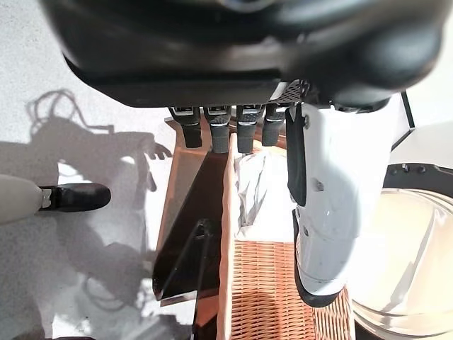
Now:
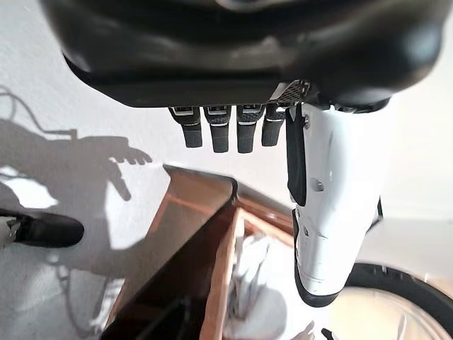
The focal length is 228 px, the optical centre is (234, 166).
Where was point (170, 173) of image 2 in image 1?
[173, 126]
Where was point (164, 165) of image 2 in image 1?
[165, 119]
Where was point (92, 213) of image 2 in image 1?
[113, 176]
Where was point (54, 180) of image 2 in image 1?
[69, 154]
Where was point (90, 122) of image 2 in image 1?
[82, 92]
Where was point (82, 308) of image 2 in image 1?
[131, 255]
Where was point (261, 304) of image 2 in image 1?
[266, 208]
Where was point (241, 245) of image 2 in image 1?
[238, 164]
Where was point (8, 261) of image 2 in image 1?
[56, 228]
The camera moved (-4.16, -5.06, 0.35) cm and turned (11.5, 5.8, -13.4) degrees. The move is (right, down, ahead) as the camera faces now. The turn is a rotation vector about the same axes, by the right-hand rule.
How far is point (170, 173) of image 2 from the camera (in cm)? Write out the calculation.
In image 1: (173, 126)
Lens distortion: small
Corrected for the turn = (173, 126) rotated by (-11.5, -5.8, 13.4) degrees = (155, 155)
Disparity in y = 155 - 173 = -18 px
Pixels from centre = 155 - 166 = -11 px
Depth = (focal length * move down - pixels from centre * move ahead) / disparity = (228 * (-5.06) - (-11) * 0.35) / (-18) = (-1153.68 - (-3.85)) / (-18) = -1149.83 / (-18) = 63.9 cm
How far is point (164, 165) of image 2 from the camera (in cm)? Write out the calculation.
In image 1: (165, 119)
Lens distortion: small
Corrected for the turn = (165, 119) rotated by (-11.5, -5.8, 13.4) degrees = (149, 147)
Disparity in y = 147 - 165 = -18 px
Pixels from centre = 147 - 166 = -19 px
Depth = (focal length * move down - pixels from centre * move ahead) / disparity = (228 * (-5.06) - (-19) * 0.35) / (-18) = (-1153.68 - (-6.65)) / (-18) = -1147.03 / (-18) = 63.7 cm
